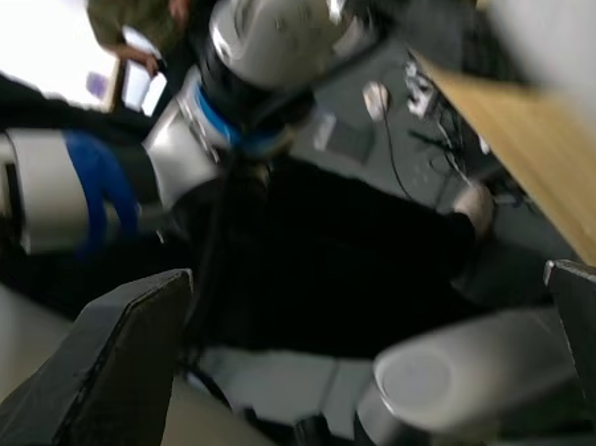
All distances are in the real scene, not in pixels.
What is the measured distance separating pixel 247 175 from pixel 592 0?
24.4 cm

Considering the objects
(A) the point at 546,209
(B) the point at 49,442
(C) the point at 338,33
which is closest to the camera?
(B) the point at 49,442

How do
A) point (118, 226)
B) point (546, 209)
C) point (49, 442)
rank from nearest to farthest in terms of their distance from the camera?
1. point (49, 442)
2. point (118, 226)
3. point (546, 209)

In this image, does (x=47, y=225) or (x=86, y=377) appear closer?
(x=86, y=377)

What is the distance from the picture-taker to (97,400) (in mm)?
65

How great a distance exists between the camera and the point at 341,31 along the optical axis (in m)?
0.236

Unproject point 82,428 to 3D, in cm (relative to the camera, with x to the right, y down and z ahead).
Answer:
(-2.5, 2.4, 6.3)

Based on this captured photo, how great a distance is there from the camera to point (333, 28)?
23.5 cm

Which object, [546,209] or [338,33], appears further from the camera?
[546,209]

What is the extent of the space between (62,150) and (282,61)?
128 mm

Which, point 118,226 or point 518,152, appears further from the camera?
point 518,152

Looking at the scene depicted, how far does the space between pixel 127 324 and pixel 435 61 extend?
0.289 ft

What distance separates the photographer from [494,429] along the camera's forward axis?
407 millimetres

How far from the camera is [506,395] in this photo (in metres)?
0.405

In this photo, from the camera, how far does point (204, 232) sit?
0.321 m

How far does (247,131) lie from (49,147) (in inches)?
4.07

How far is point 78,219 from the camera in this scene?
27.3 cm

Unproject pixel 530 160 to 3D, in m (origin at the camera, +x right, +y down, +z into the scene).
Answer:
(0.179, -0.047, 0.388)

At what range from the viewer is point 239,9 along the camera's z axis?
9.07 inches

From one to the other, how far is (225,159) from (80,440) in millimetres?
250

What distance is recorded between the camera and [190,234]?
321 mm

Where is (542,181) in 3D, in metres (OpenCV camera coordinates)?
(0.181, -0.030, 0.374)

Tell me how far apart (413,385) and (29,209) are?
12.15 inches
